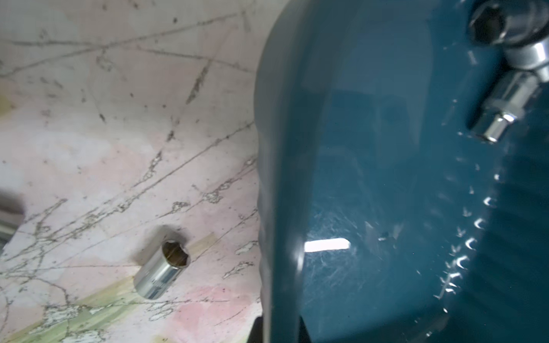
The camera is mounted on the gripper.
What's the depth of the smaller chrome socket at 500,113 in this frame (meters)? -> The camera is 0.116 m from the smaller chrome socket at 500,113.
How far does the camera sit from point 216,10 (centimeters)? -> Its depth is about 9.5 cm.
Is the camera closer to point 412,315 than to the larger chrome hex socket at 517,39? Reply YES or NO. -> NO
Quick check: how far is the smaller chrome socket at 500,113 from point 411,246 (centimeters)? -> approx 7.9 cm
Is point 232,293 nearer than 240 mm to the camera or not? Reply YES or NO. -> YES
